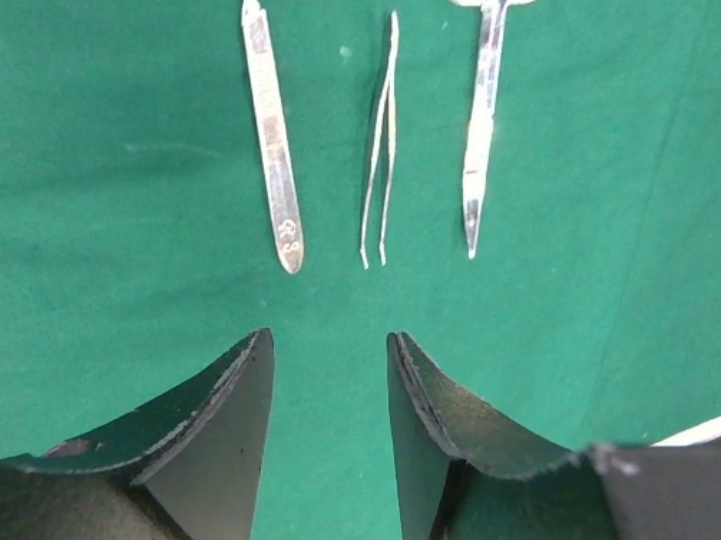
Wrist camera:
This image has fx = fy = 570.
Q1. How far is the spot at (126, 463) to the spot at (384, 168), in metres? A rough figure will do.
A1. Approximately 0.18 metres

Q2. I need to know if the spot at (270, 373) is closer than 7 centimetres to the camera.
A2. No

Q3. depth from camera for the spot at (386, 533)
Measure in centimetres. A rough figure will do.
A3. Approximately 36 centimetres

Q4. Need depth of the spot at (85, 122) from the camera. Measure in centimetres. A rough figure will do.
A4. Approximately 18 centimetres

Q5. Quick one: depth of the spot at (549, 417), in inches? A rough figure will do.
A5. Approximately 15 inches

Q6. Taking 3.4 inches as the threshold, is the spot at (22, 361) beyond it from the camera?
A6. Yes

